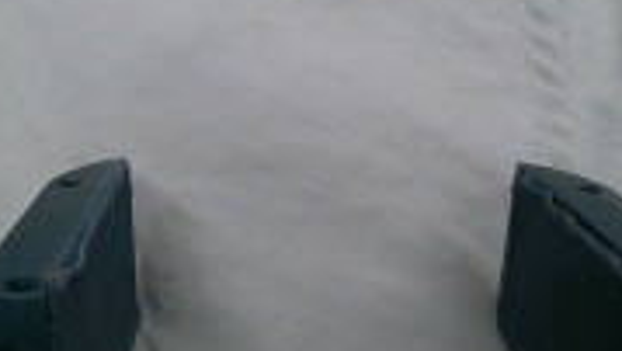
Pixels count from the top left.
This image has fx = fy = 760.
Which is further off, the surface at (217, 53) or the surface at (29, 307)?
the surface at (217, 53)
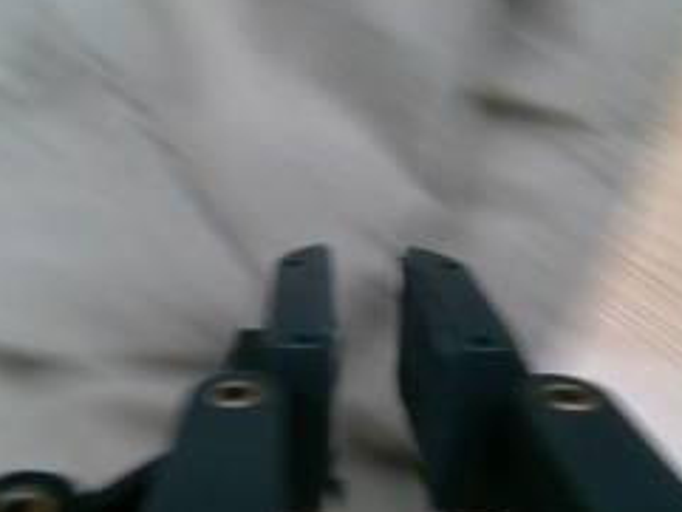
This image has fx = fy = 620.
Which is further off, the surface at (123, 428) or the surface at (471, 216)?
the surface at (471, 216)
